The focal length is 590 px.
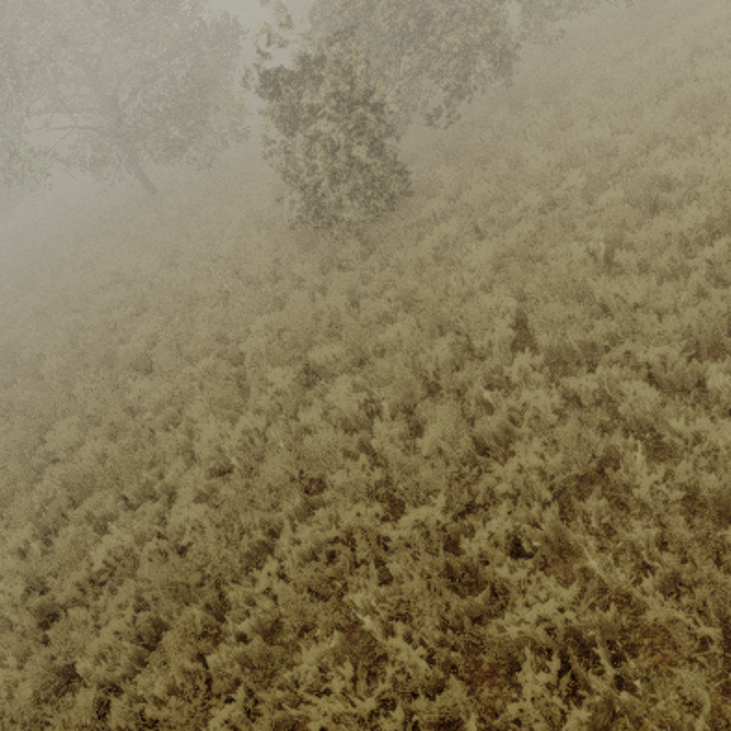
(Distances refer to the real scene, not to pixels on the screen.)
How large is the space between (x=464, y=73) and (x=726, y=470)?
10.9m

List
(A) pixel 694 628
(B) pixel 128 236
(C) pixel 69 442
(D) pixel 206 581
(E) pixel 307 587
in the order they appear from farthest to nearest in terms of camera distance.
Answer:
(B) pixel 128 236 → (C) pixel 69 442 → (D) pixel 206 581 → (E) pixel 307 587 → (A) pixel 694 628

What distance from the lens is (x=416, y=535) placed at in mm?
5158

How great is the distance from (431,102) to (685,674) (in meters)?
16.2

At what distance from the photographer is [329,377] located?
28.2 feet

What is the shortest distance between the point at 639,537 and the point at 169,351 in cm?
822

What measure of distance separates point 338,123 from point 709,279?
6225 mm

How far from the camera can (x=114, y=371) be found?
37.9ft

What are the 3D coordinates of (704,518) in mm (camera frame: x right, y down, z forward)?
(2582, 1171, 4948)

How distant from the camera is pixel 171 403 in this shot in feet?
31.5

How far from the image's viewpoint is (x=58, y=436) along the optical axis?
9337 mm

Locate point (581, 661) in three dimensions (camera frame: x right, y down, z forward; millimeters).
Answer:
(1489, 2073, 4455)

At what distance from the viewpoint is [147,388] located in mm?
10055

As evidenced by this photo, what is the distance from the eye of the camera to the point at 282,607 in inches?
211

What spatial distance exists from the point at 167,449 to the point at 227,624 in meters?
3.07

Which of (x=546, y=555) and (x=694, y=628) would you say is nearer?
(x=694, y=628)

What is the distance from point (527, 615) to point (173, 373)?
7654mm

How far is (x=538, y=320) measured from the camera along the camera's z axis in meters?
6.82

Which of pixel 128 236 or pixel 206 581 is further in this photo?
pixel 128 236

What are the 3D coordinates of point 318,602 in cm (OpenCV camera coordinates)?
(-48, 221, 567)

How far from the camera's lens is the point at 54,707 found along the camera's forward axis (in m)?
5.28

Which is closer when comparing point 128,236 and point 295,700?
point 295,700

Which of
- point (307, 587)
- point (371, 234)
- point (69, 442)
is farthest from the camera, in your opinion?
point (371, 234)
